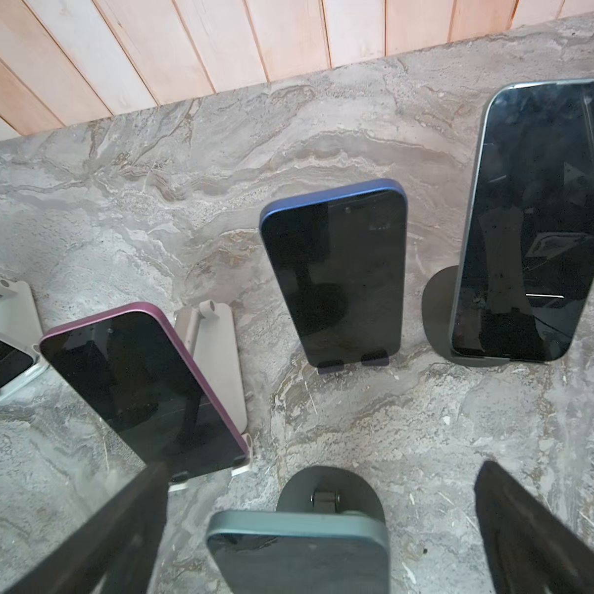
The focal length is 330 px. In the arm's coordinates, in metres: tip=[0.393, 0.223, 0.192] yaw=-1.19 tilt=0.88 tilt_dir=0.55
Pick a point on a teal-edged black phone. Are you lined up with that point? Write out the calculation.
Teal-edged black phone: at (275, 551)
Spot straight below the gripper: (362, 453)
Gap right in the image ≈ -0.024 m
Gap up in the image ≈ -0.026 m
Image right, in the arm's axes = (cos(yaw), sin(yaw)) = (cos(-1.19), sin(-1.19)) = (0.372, -0.928)
Image up, in the arm's axes = (-sin(yaw), cos(yaw)) = (0.928, 0.372)
Move = gap right × image right + gap up × image up = -0.024 × (0.372, -0.928) + (-0.026) × (0.928, 0.372) = (-0.033, 0.013) m
Goal = tip + move = (0.393, 0.223) + (-0.033, 0.013) = (0.360, 0.236) m
Distance to move = √((-0.033)² + 0.013²) = 0.035 m
Lined up (within 0.02 m)? 0.035 ≥ 0.02, so no
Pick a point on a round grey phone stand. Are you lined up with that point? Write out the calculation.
Round grey phone stand: at (325, 489)
Spot straight below the gripper: (362, 453)
Gap right in the image ≈ -0.030 m
Gap up in the image ≈ -0.023 m
Image right, in the arm's axes = (cos(yaw), sin(yaw)) = (cos(-1.19), sin(-1.19)) = (0.372, -0.928)
Image up, in the arm's axes = (-sin(yaw), cos(yaw)) = (0.928, 0.372)
Move = gap right × image right + gap up × image up = -0.030 × (0.372, -0.928) + (-0.023) × (0.928, 0.372) = (-0.033, 0.019) m
Goal = tip + move = (0.393, 0.223) + (-0.033, 0.019) = (0.360, 0.242) m
Distance to move = √((-0.033)² + 0.019²) = 0.038 m
Lined up (within 0.02 m)? 0.038 ≥ 0.02, so no
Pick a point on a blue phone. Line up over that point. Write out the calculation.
Blue phone: at (331, 233)
Spot straight below the gripper: (362, 453)
Gap right in the image ≈ 0.001 m
Gap up in the image ≈ 0.097 m
Image right, in the arm's axes = (cos(yaw), sin(yaw)) = (cos(-1.19), sin(-1.19)) = (0.372, -0.928)
Image up, in the arm's axes = (-sin(yaw), cos(yaw)) = (0.928, 0.372)
Move = gap right × image right + gap up × image up = 0.001 × (0.372, -0.928) + 0.097 × (0.928, 0.372) = (0.090, 0.035) m
Goal = tip + move = (0.393, 0.223) + (0.090, 0.035) = (0.483, 0.258) m
Distance to move = √(0.090² + 0.035²) = 0.097 m
Lined up before the move (within 0.02 m)? 0.097 ≥ 0.02, so no
